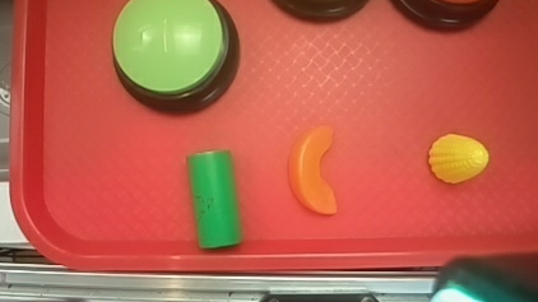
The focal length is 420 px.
1. Find the true width of the corn. Round it. Don't use digits.
Four centimetres.
